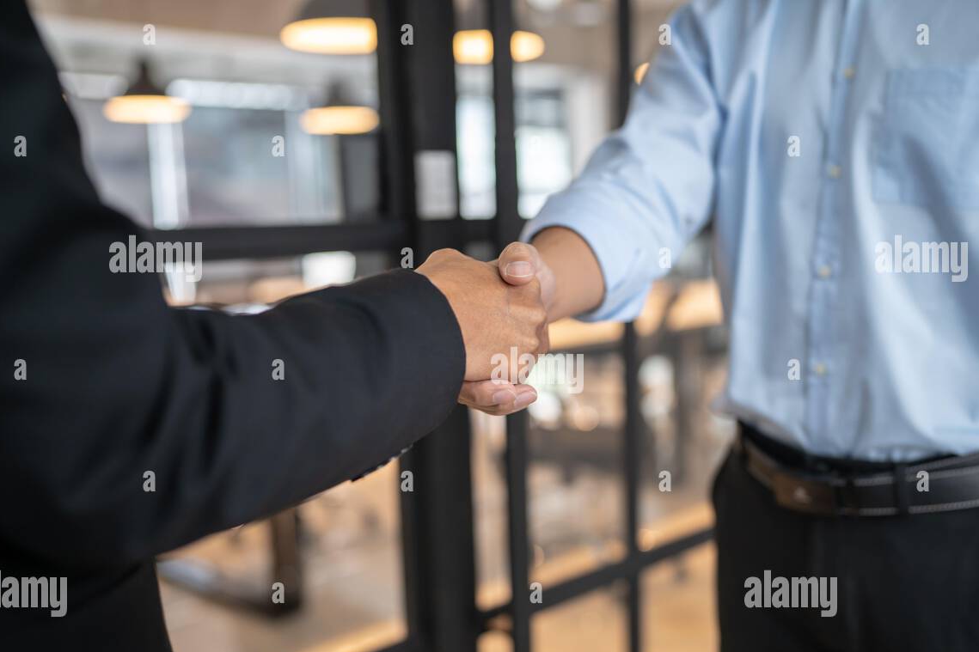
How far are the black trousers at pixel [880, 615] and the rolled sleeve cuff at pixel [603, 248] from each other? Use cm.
Around 46.6 centimetres.
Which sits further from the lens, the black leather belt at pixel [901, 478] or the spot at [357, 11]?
It's the spot at [357, 11].
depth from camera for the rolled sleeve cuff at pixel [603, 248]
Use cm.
I'd say 147.0 centimetres.
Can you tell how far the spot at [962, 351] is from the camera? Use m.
Roughly 1.431 metres.
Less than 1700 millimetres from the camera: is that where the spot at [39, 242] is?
Yep
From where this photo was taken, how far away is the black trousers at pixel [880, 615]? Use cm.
Estimated at 144.4 centimetres.
